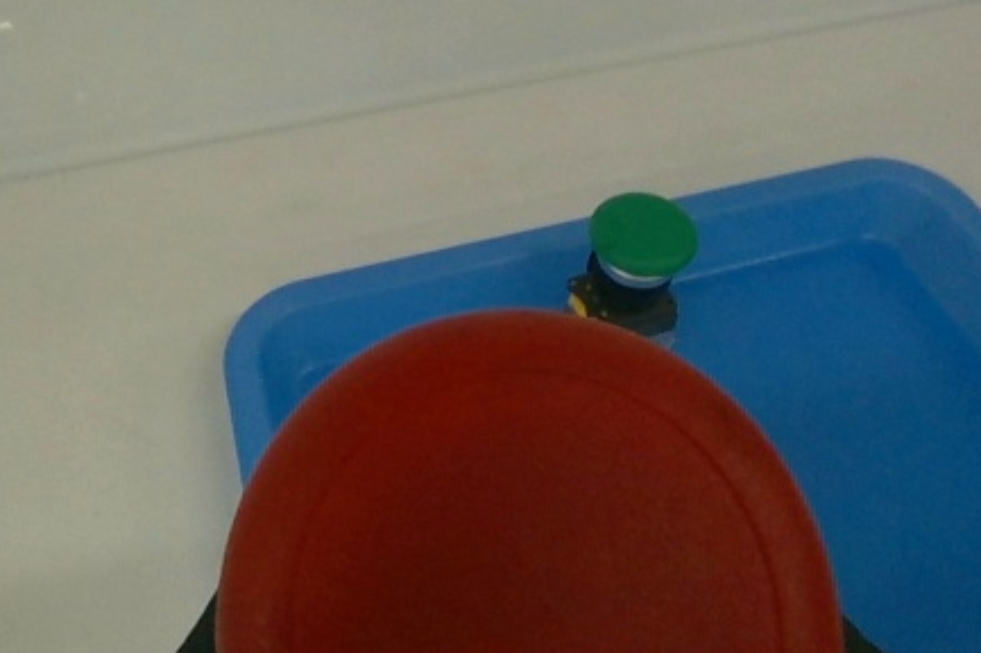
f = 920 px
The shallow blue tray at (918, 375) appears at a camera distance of 37.4 cm.
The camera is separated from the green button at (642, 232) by 32.2 cm.
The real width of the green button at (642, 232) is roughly 3.8 cm.
